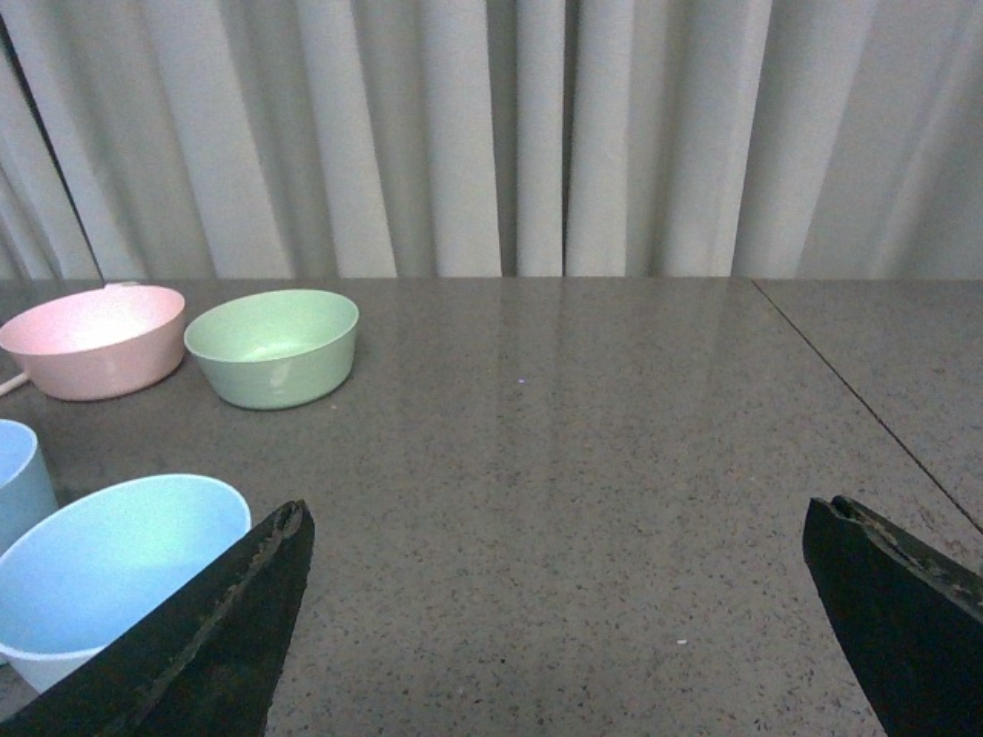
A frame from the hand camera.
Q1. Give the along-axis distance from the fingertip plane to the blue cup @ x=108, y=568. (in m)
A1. 0.085

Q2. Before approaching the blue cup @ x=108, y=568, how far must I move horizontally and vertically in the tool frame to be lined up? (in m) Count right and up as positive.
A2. -0.153, -0.108

